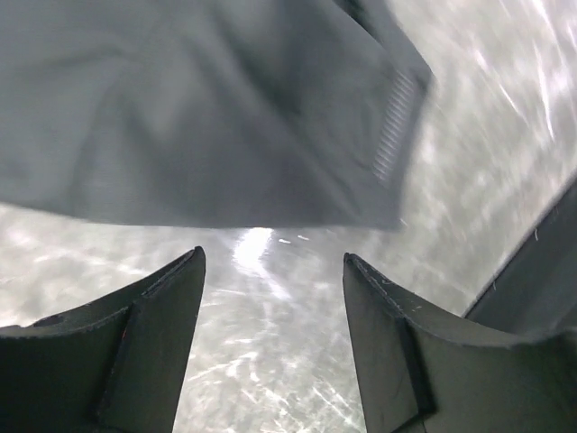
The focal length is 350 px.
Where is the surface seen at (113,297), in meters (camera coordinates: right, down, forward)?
(-0.046, 0.021, 0.093)

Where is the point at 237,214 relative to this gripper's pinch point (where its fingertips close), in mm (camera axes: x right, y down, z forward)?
(-21, -20, 40)

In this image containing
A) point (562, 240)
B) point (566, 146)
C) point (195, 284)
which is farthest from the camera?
point (562, 240)

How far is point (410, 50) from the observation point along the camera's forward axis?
0.564ft

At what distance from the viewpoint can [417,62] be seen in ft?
0.572

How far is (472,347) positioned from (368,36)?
160mm

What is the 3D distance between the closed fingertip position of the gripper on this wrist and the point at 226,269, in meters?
0.059

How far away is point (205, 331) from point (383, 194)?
13.3cm

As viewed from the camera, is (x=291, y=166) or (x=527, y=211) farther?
(x=527, y=211)

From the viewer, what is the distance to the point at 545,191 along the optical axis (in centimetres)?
21.2

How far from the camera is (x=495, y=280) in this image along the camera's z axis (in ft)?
0.759

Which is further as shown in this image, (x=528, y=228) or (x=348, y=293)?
(x=528, y=228)

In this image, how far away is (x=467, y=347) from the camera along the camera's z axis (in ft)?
0.157

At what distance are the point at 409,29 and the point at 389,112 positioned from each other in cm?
3.9

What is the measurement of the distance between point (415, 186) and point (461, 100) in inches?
1.97

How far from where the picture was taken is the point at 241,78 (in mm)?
165

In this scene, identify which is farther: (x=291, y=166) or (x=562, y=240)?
(x=562, y=240)

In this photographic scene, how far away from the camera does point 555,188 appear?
0.212m

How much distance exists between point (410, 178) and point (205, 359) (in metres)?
0.165

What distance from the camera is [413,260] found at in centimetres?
21.6

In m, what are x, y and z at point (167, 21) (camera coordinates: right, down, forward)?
(-0.053, -0.086, 0.153)

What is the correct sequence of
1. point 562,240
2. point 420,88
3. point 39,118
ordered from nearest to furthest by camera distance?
1. point 39,118
2. point 420,88
3. point 562,240

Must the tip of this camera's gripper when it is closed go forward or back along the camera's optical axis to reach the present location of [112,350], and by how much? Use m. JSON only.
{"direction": "back", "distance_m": 0.077}

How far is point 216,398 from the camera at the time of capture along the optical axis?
0.232 m

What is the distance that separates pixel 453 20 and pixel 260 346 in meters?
0.209

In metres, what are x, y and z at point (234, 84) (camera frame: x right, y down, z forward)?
(-0.025, -0.063, 0.166)

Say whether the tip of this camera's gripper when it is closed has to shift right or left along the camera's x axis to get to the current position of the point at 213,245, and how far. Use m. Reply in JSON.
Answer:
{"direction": "left", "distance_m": 0.035}
